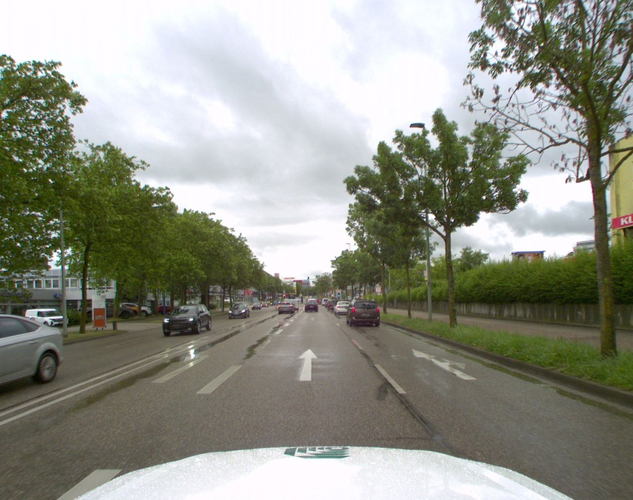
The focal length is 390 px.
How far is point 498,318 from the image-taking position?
22.3 metres

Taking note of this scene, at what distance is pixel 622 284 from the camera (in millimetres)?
14293

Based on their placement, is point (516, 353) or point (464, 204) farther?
point (464, 204)

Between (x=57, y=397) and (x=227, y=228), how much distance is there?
51.0 metres

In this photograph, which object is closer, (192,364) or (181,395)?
(181,395)

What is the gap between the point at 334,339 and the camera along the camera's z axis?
1532cm

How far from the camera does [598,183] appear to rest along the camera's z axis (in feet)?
25.3

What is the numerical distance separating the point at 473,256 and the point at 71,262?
1464 inches

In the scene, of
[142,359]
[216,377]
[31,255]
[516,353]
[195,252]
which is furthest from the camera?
[195,252]

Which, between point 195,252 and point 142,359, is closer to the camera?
point 142,359

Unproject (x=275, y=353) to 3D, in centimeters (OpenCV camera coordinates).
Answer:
(-122, 303, 1146)

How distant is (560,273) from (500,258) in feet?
29.6

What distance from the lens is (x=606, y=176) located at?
7.66 metres

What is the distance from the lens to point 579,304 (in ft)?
55.5

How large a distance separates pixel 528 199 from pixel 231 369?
13.5 metres

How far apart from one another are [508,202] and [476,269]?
11636mm

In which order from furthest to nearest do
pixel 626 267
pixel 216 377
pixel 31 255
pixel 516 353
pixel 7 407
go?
pixel 31 255
pixel 626 267
pixel 516 353
pixel 216 377
pixel 7 407

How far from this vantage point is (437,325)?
17.3 m

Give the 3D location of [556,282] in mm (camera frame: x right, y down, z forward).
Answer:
(10801, 1472, 17807)

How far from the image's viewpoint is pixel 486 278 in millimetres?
24924

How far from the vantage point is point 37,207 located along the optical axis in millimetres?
16387

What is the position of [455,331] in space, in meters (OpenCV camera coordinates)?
(5.16, 2.98, 14.44)

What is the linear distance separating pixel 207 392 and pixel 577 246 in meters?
18.0
